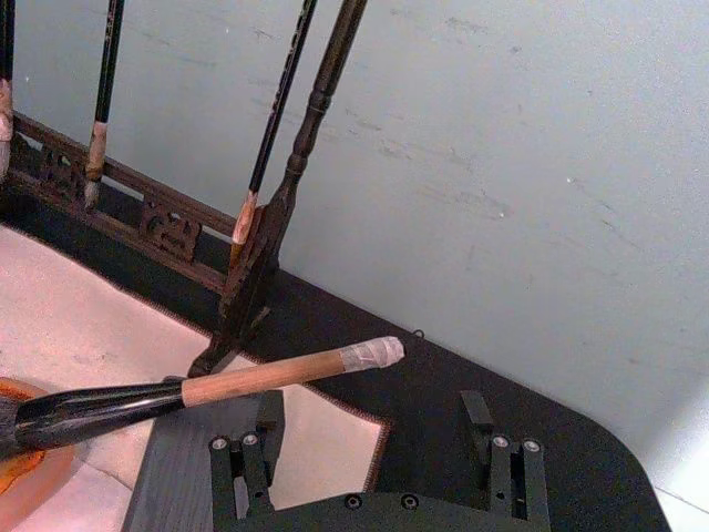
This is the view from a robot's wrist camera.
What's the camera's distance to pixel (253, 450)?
0.133m.

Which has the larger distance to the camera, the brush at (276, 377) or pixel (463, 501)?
Pixel (463, 501).

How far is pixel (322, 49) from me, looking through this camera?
0.403m.

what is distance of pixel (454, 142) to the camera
0.400m.

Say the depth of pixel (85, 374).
0.281m.

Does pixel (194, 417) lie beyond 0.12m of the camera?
Yes.

